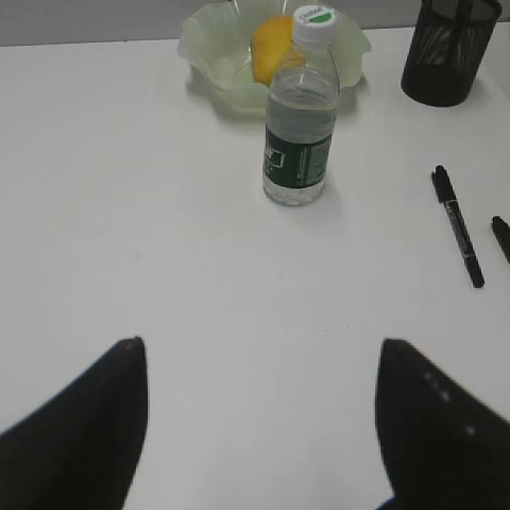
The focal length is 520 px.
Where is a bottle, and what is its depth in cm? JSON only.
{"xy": [304, 96], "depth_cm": 40.4}
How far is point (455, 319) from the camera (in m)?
0.415
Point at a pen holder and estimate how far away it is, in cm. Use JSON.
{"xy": [453, 32], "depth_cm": 54.4}
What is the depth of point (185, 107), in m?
0.586
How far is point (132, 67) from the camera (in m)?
0.636
